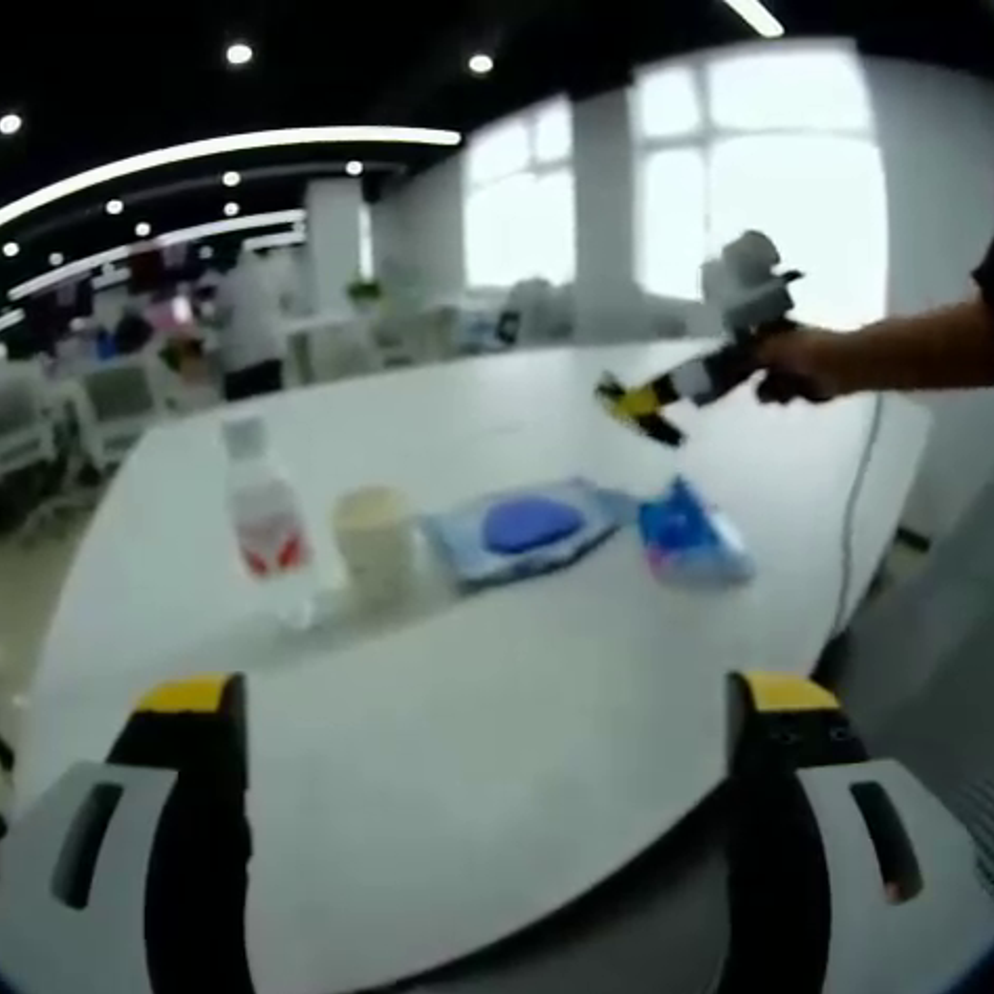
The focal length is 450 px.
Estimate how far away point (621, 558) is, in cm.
41.0
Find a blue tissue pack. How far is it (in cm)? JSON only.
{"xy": [508, 535], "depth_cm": 42.9}
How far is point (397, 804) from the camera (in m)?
0.203
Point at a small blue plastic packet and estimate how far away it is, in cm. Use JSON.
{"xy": [695, 544], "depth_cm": 39.1}
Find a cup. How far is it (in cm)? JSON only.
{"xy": [372, 514], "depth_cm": 34.6}
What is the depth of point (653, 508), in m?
0.455
